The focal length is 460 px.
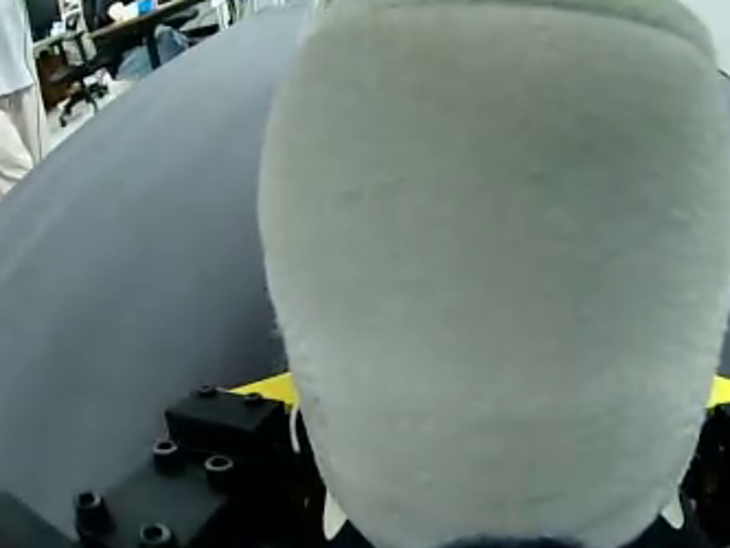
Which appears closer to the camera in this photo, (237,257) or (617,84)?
(617,84)

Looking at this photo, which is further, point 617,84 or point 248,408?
point 248,408

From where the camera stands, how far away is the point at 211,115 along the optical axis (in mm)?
364

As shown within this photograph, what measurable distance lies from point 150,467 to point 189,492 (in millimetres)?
12

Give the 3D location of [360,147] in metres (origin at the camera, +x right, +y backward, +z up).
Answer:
(-0.001, -0.052, 0.014)

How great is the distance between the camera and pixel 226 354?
0.167 metres

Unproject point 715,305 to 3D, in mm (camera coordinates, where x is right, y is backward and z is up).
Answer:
(46, -49, -6)

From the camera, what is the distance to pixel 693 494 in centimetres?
7.1

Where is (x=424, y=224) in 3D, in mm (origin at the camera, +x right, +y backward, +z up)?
(7, -52, 6)

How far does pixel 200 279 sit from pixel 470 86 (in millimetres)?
181

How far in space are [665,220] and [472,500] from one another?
0.154 ft

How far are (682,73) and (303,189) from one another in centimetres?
4.9

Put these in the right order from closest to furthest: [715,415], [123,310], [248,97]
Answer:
1. [715,415]
2. [123,310]
3. [248,97]

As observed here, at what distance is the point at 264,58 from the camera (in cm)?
48.7

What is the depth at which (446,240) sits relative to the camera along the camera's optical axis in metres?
0.051

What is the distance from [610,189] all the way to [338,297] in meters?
0.035

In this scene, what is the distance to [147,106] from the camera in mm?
428

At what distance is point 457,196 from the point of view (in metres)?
0.050

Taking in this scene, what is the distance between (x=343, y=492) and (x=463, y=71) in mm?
68

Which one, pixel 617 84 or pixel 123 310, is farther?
pixel 123 310

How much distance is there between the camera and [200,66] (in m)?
0.514

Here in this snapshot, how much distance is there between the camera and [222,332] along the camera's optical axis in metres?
0.176

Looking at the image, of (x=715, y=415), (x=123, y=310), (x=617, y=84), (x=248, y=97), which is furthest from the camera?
(x=248, y=97)
